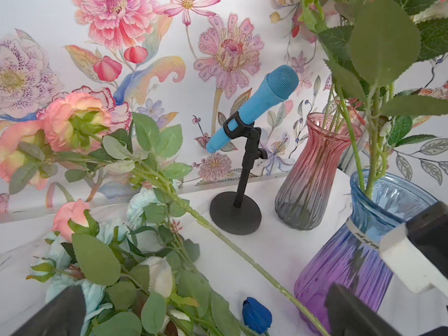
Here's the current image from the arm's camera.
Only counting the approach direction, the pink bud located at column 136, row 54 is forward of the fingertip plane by 15.5 in.
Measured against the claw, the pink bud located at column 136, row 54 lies left.
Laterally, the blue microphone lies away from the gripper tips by 4.4 in right.
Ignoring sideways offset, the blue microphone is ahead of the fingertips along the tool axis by 12.6 in.
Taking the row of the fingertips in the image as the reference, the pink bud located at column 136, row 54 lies above it.
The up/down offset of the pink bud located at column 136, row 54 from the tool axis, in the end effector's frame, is 1.8 in up.
